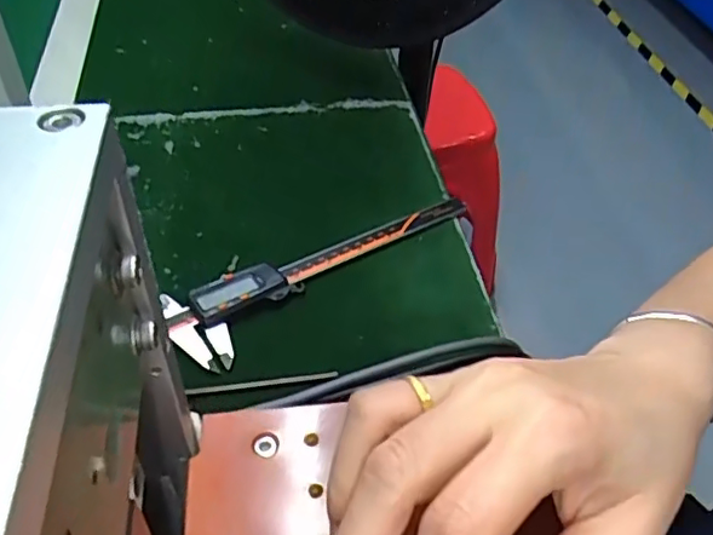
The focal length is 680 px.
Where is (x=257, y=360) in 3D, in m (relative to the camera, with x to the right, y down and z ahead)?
(-0.059, 0.055, 0.405)

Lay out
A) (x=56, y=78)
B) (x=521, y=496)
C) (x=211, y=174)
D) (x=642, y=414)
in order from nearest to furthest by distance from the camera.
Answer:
1. (x=521, y=496)
2. (x=642, y=414)
3. (x=211, y=174)
4. (x=56, y=78)

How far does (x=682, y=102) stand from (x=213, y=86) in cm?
209.0

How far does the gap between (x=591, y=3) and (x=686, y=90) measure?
592 millimetres

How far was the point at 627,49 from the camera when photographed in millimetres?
2467

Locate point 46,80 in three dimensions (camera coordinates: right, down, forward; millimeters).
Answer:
(-308, -186, 686)

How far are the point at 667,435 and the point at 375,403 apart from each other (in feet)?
0.298

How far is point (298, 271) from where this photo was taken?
0.452 meters

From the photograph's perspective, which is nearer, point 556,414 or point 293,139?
point 556,414

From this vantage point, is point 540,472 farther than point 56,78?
No

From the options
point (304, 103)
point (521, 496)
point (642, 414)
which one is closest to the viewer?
point (521, 496)

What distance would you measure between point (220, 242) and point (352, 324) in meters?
0.121

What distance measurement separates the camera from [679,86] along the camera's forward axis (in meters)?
2.216

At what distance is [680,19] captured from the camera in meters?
1.679

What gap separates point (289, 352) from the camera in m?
0.411

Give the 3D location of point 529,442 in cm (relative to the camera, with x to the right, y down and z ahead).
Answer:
(4.6, 4.7, 18.2)

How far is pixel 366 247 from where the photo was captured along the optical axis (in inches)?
18.66

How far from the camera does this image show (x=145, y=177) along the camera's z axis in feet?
1.719

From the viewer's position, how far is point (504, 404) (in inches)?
7.67

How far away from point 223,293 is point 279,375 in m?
0.067

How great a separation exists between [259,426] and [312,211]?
0.277 meters

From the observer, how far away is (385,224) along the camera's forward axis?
49.1cm

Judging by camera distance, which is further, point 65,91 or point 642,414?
point 65,91
